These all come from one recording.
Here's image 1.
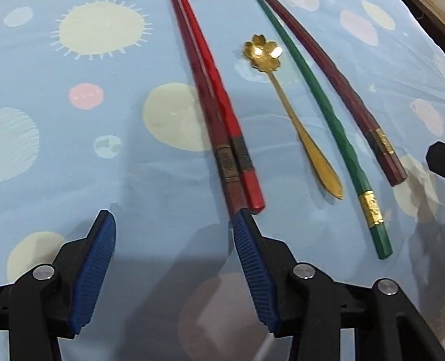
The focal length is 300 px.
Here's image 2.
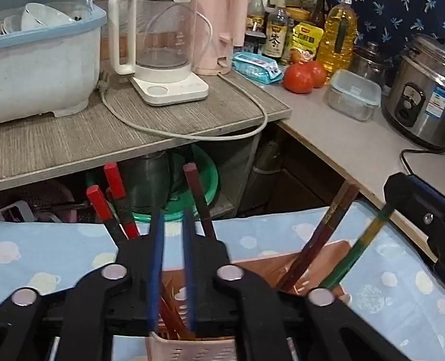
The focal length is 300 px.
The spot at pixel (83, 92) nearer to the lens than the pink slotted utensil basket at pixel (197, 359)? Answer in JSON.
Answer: {"estimate": false}
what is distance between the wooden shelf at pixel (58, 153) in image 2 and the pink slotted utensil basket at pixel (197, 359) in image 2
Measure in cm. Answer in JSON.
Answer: {"estimate_cm": 35.1}
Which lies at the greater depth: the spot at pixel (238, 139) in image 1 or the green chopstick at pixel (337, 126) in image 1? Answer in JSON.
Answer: {"estimate": "green chopstick at pixel (337, 126) in image 1"}
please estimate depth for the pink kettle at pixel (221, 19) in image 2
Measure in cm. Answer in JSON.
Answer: {"estimate_cm": 59.4}
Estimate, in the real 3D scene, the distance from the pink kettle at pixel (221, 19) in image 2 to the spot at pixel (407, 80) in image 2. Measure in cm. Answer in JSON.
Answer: {"estimate_cm": 50.4}
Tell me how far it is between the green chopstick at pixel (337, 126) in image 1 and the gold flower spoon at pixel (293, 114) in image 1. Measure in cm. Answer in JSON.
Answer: {"estimate_cm": 3.1}
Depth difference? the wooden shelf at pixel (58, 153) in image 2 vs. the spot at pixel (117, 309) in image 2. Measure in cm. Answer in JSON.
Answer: {"estimate_cm": 32.9}
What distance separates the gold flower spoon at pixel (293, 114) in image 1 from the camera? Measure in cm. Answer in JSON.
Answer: {"estimate_cm": 17.5}
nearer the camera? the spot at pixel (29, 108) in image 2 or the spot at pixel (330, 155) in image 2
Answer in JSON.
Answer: {"estimate": "spot at pixel (29, 108) in image 2"}
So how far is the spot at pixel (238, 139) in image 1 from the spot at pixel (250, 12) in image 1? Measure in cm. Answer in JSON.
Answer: {"estimate_cm": 13.1}
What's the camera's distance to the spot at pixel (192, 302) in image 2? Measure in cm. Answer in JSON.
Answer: {"estimate_cm": 7.6}
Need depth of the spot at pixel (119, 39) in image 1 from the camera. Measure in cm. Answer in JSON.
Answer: {"estimate_cm": 16.8}
